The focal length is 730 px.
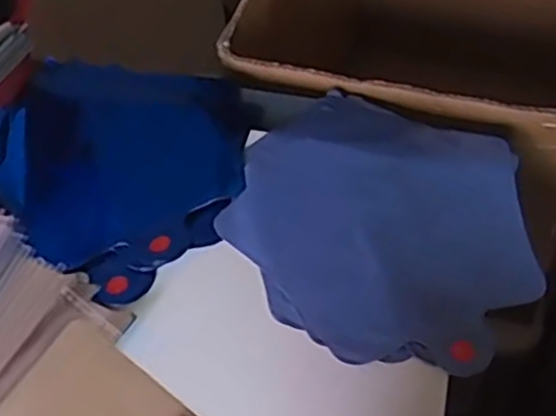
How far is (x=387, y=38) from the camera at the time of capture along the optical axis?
47.91 inches

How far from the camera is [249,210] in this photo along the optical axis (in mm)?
572

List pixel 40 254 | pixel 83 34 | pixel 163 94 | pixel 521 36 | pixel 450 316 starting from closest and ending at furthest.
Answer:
pixel 450 316
pixel 40 254
pixel 163 94
pixel 521 36
pixel 83 34

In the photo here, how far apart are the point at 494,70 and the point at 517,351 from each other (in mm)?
527

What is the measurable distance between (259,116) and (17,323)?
26.6 cm

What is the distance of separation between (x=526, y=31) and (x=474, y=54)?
0.300 ft

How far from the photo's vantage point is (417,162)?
59.1 cm

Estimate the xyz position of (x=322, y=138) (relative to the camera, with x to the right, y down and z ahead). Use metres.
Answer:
(0.039, -0.060, 0.624)

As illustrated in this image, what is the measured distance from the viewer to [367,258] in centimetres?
53.8

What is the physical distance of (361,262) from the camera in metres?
0.54

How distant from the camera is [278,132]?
0.63m

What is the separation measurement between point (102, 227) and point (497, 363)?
0.58 metres

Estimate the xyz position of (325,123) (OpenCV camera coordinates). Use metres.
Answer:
(0.042, -0.074, 0.638)

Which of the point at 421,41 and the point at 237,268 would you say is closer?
the point at 237,268

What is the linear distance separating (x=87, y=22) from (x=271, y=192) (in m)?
0.89

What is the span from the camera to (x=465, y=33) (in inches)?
46.58

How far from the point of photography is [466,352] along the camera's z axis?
0.48m

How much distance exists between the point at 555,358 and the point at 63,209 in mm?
631

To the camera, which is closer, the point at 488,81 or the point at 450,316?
the point at 450,316

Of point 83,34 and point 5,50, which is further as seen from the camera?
point 83,34

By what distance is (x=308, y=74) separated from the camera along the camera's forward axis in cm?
70.6

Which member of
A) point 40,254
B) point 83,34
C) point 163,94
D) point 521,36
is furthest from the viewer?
point 83,34

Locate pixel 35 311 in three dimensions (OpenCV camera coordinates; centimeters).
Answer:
(-16.9, 7.2, 52.4)
